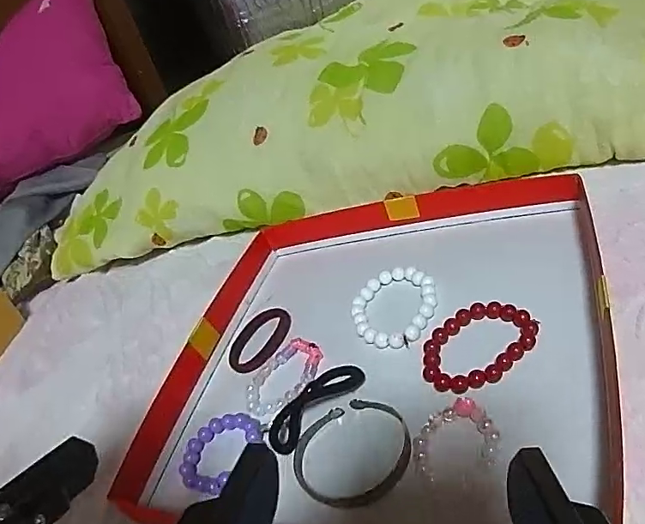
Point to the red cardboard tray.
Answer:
(609, 400)

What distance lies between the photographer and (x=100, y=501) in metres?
0.308

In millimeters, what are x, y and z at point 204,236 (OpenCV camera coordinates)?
(-134, -30, 587)

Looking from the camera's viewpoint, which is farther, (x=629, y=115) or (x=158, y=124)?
(x=158, y=124)

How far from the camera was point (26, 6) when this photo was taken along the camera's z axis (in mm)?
834

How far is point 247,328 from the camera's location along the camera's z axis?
38.7 cm

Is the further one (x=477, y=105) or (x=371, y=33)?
(x=371, y=33)

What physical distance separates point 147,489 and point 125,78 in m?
0.846

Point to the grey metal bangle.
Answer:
[351,457]

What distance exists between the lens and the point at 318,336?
0.346 metres

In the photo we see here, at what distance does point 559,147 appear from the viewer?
0.392 m

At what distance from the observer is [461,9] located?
582 millimetres

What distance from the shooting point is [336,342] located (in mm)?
333

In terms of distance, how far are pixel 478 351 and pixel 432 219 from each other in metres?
0.144

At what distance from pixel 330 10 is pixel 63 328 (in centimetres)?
78.5

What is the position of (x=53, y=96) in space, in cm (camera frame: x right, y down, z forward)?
(-47.1, -29.4, 80.1)

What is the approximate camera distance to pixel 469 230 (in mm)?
374

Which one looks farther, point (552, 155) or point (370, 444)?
point (552, 155)

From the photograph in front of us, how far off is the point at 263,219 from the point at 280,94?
127mm
